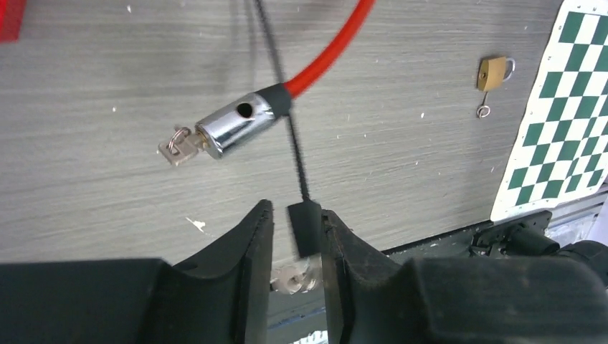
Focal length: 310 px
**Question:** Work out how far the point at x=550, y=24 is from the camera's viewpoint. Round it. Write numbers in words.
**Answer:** Fifteen inches.

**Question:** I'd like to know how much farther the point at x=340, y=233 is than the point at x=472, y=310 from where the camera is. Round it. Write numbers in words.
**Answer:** Three inches.

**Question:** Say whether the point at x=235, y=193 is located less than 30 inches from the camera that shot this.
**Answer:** Yes.

